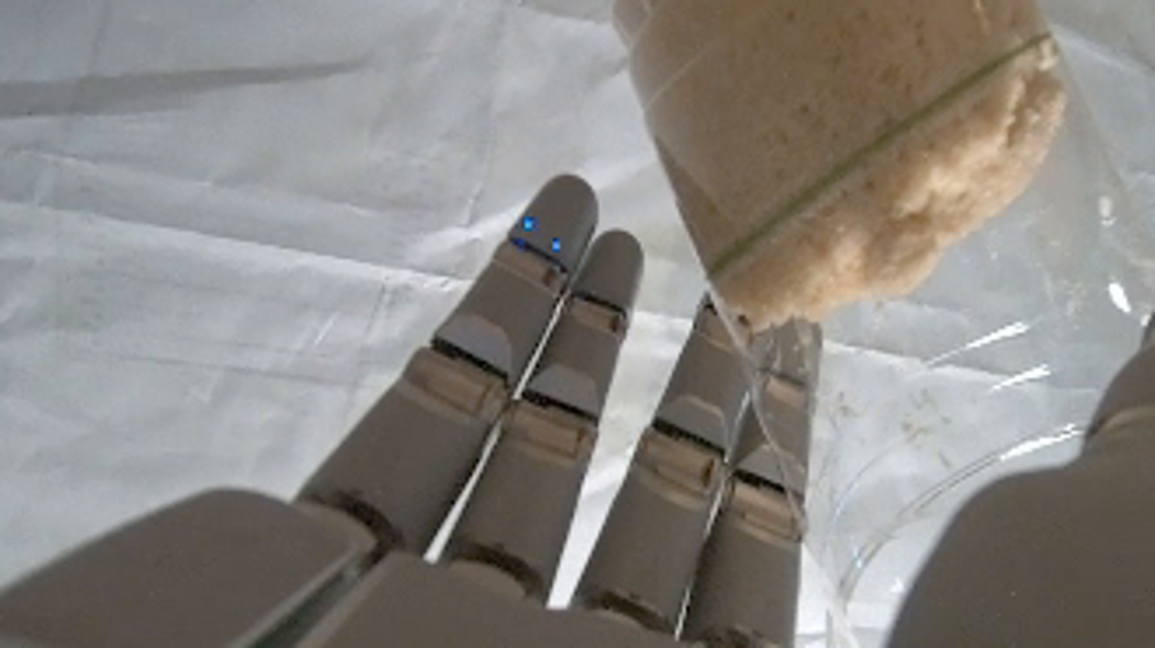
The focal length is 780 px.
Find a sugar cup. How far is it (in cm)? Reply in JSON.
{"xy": [845, 68], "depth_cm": 10.7}
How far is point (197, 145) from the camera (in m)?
0.407
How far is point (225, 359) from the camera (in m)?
0.444
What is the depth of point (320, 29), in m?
0.411
